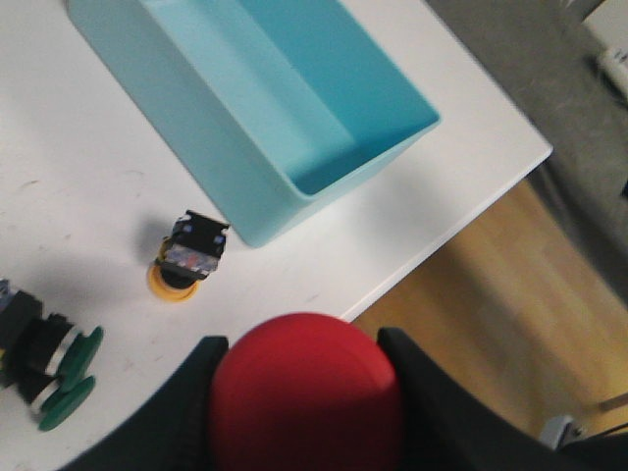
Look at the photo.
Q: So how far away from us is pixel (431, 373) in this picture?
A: About 9 cm.
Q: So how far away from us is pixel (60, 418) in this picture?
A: About 27 cm.
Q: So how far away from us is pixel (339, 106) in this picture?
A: About 58 cm.
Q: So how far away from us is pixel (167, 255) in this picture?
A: About 32 cm.
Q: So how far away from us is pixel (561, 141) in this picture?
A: About 90 cm.
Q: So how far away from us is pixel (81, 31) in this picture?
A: About 45 cm.
